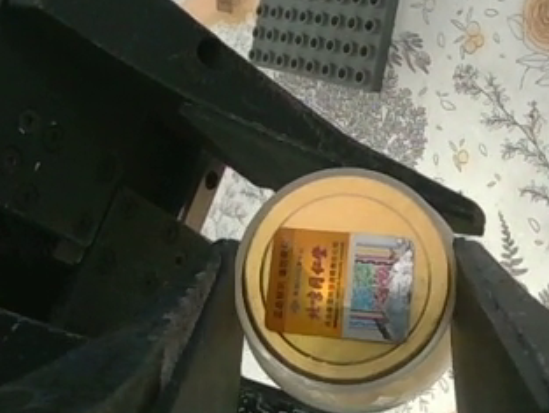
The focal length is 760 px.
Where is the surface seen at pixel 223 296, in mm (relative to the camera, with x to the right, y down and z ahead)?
(-7, 13, 111)

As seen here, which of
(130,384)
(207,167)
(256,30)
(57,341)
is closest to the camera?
(130,384)

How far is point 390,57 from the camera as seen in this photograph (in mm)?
465

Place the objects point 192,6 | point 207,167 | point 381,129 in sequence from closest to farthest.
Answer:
point 207,167
point 381,129
point 192,6

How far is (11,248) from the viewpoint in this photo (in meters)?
0.19

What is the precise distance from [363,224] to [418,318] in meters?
0.02

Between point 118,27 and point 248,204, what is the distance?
404 mm

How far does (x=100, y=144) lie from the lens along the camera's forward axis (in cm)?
19.0

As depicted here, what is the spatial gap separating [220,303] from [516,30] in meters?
0.33

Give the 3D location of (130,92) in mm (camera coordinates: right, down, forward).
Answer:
(-35, -28, 188)

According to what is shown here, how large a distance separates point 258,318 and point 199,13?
1.703ft

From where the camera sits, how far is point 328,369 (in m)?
0.13

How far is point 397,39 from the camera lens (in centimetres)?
45.9

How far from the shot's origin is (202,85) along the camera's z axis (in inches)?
7.12

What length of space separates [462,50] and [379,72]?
0.06 metres

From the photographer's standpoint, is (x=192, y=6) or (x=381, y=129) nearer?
(x=381, y=129)

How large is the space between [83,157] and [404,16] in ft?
1.03

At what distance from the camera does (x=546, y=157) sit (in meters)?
0.38

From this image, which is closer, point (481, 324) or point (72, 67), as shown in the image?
point (481, 324)

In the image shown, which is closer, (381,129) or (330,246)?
(330,246)

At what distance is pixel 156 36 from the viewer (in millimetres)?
177

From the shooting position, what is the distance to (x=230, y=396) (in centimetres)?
10.8

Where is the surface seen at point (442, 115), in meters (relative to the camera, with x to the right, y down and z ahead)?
(0.098, -0.053, 0.433)
